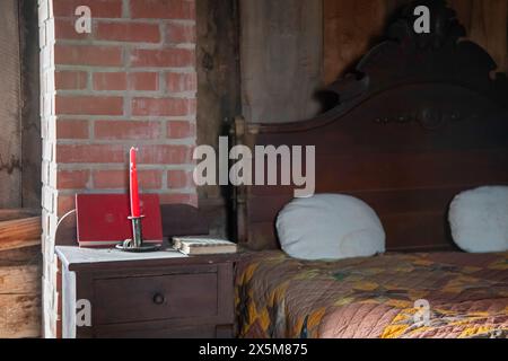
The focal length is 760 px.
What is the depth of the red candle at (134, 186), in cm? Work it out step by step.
Endpoints: (132, 146), (135, 217)
Physical size ≈ 19.7 cm
Size in the image = √((135 - 132)² + (217 - 146)²) = 71 px
Distance = focal length · physical size / size in the image = 760 · 19.7 / 71 = 210.9 cm
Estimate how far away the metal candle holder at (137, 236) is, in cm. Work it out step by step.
Endpoints: (115, 246), (161, 245)
Physical size ≈ 13.1 cm
Size in the image = √((161 - 115)² + (246 - 245)²) = 46 px
Distance = focal length · physical size / size in the image = 760 · 13.1 / 46 = 216.4 cm
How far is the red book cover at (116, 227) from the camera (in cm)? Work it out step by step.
Endpoints: (76, 220), (161, 217)
Physical size ≈ 25.3 cm
Size in the image = √((161 - 76)² + (220 - 217)²) = 85 px
Distance = focal length · physical size / size in the image = 760 · 25.3 / 85 = 226.2 cm
